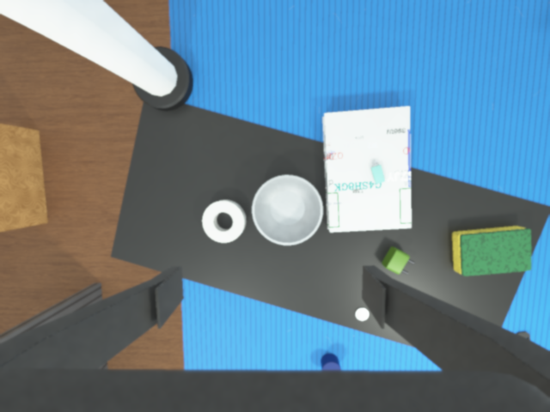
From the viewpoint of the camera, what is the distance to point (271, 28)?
1.326ft

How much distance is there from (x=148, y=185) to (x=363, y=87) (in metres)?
0.377

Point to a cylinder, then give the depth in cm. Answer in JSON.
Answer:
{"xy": [330, 362], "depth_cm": 43.4}

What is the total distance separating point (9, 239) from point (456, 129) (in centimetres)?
204.5

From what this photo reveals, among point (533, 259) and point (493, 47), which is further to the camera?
point (533, 259)

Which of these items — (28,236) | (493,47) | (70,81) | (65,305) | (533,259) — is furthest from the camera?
(28,236)

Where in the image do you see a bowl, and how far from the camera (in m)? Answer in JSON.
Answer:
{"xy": [287, 209], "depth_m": 0.429}

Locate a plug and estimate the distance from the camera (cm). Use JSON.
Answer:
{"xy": [377, 172], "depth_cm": 38.8}

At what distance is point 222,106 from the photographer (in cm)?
42.1

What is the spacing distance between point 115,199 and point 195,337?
3.901 ft

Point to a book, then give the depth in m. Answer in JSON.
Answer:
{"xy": [355, 174], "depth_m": 0.397}

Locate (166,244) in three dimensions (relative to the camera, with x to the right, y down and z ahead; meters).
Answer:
(-0.184, 0.065, 0.452)

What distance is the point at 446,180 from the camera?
1.355 ft

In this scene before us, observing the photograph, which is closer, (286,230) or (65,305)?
(286,230)

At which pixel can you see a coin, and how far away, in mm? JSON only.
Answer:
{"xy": [362, 314], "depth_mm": 443}

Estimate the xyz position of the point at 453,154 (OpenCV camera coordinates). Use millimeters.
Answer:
(274, -79, 409)

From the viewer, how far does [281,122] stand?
16.48 inches

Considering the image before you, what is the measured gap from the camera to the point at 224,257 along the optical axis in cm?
44.8

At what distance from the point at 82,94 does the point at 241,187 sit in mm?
1400

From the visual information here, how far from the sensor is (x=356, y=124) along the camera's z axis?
38.9cm

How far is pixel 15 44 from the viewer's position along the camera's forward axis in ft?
4.381

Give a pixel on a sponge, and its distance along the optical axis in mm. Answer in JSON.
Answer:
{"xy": [491, 251], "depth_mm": 396}

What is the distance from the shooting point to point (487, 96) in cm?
39.7
